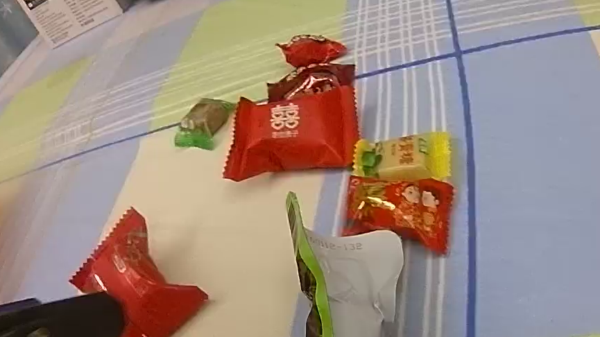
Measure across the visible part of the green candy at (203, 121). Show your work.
Actual size ≈ 3.5 cm
Edges: (189, 148), (216, 99)
Apparent size = √((216 - 189)² + (148 - 99)²) = 56 px
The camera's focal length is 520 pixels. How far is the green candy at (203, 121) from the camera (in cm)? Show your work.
Depth = focal length · actual size / apparent size = 520 · 3.5 / 56 = 32.5 cm
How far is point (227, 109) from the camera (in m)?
0.318
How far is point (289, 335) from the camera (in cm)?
20.9
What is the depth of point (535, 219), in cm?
20.1
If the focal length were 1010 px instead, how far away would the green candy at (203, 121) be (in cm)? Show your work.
Depth = focal length · actual size / apparent size = 1010 · 3.5 / 56 = 63.1 cm
